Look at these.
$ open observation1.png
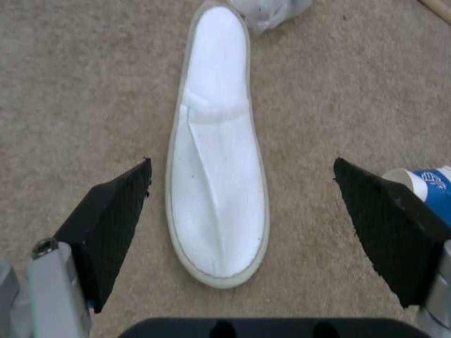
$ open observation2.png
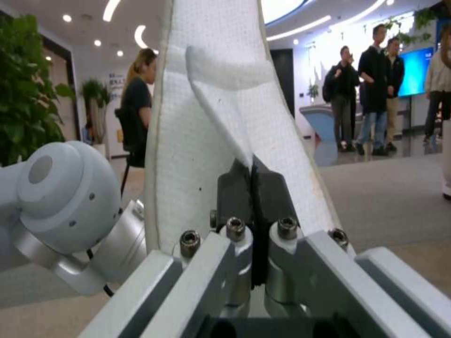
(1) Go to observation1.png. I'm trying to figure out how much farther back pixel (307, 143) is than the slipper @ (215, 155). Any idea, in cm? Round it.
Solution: 6 centimeters
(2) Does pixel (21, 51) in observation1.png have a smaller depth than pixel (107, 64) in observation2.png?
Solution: yes
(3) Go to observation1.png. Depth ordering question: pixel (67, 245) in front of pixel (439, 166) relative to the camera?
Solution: yes
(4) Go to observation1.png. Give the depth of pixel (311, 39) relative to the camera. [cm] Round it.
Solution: 37 centimeters
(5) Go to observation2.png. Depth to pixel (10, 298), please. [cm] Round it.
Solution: 127 centimeters
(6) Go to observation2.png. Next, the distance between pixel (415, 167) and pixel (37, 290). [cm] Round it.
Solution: 389 centimeters
